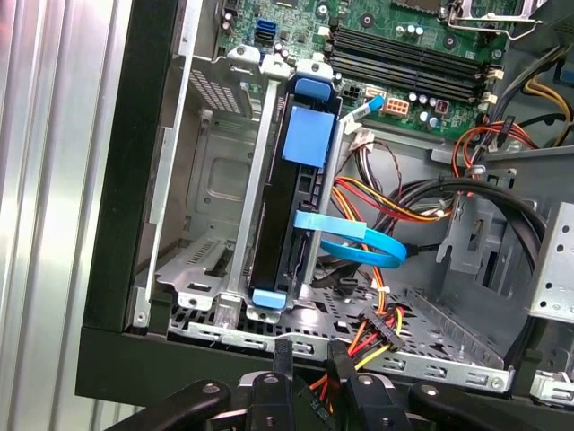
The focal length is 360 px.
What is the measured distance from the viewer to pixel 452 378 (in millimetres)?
177

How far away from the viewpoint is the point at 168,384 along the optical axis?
167 millimetres

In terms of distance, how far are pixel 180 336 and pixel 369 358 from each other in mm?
91

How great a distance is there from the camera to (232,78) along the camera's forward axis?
0.19 metres

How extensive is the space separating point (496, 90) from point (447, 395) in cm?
30.0

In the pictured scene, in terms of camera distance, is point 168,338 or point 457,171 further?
point 457,171

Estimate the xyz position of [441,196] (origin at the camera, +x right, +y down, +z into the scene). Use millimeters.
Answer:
(143, -22, 326)

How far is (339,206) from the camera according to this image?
26.7 cm

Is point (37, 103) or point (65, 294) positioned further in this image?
point (65, 294)

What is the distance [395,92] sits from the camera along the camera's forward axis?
1.009ft

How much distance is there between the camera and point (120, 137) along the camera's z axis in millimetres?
152

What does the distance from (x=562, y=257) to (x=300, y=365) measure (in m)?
0.14

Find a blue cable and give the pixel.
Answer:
[358,246]

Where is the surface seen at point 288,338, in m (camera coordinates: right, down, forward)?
(0.001, 0.057, 0.171)

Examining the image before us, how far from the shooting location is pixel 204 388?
10.4 centimetres

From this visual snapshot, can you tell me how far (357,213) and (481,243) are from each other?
109 mm

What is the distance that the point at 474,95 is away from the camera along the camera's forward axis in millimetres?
303

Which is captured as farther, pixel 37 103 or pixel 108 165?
pixel 37 103

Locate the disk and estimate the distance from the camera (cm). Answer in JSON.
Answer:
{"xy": [292, 211], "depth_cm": 17.9}
